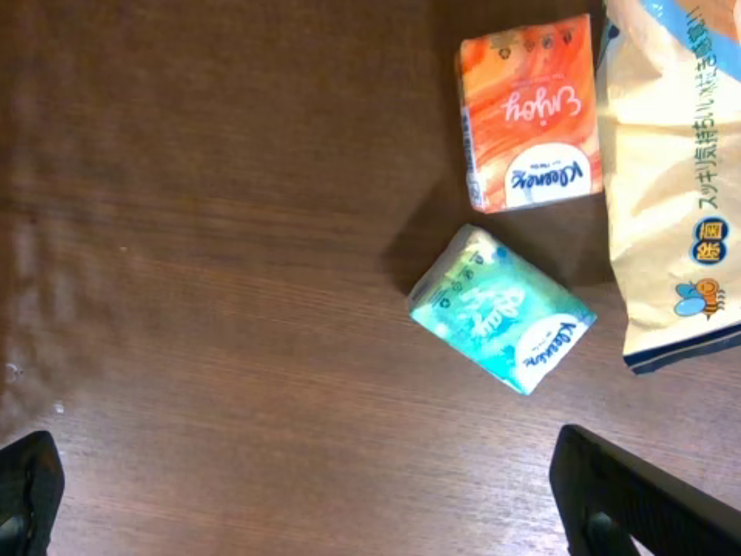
- Shift the hand to face the orange packet seen at (527, 67): how much over and up or down? Round it.
- 9 cm right, 6 cm up
- The teal packet seen at (485, 301) — how far ahead of the fingertips along the approach axis? Round it.
- 14 cm
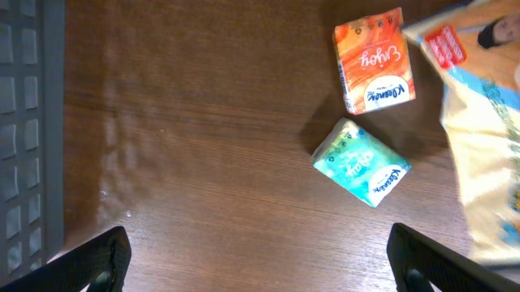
- Shift the hand to face the orange packet seen at (374, 68): how much over and up or down? Round it.
- 9 cm right, 4 cm up
- The orange packet seen at (374, 68) — how far ahead of the fingertips along the approach axis? Round it.
- 15 cm
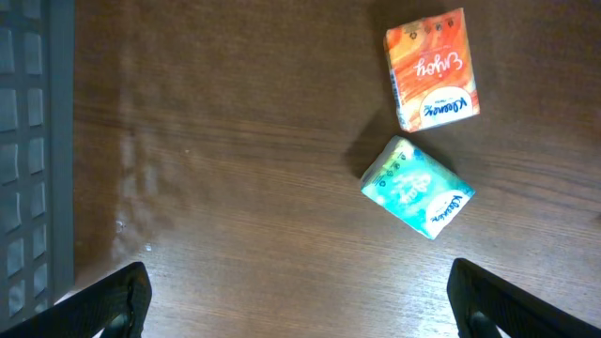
- Shift the hand to face the orange packet seen at (426, 46): how much over and up or down? Round it.
- 9 cm right, 6 cm up
- The orange packet seen at (426, 46) — how far ahead of the fingertips along the approach axis? Round it.
- 16 cm
